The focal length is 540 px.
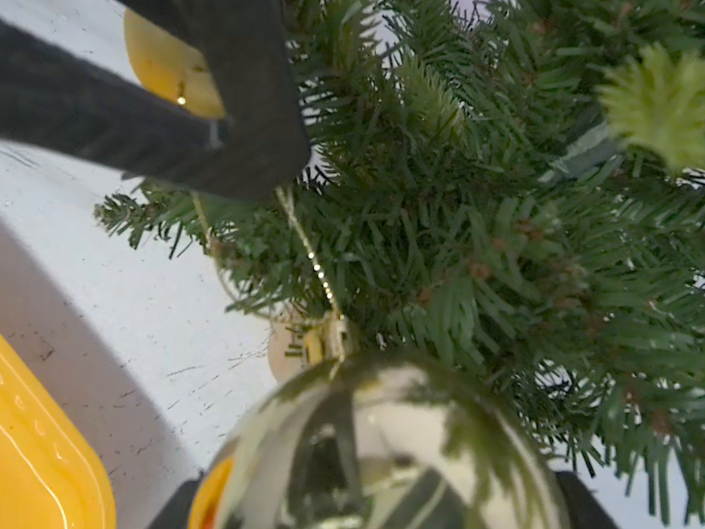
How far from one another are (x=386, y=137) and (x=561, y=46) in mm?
58

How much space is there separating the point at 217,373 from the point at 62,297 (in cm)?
10.2

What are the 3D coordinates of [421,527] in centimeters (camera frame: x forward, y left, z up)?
(6.9, -0.9, -2.9)

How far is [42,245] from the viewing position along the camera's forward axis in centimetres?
33.8

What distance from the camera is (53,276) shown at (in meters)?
0.335

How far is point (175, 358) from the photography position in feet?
1.141

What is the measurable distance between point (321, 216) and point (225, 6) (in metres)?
0.080

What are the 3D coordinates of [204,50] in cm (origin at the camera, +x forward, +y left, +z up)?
(6.3, 1.8, 2.4)

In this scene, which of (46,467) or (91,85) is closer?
(91,85)

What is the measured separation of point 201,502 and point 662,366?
105 mm

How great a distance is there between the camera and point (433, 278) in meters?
0.129

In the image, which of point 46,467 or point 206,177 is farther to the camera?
point 46,467

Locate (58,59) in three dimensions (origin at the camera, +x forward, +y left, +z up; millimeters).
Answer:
(66, 36, 24)

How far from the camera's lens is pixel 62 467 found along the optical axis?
11.24 inches

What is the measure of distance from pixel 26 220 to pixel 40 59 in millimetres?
320

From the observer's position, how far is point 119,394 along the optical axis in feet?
1.078

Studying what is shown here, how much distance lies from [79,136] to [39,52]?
0.010 metres

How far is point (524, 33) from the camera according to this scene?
156mm

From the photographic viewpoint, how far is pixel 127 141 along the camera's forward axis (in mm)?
72

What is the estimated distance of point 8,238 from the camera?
0.332 meters

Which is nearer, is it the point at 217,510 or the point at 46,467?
the point at 217,510
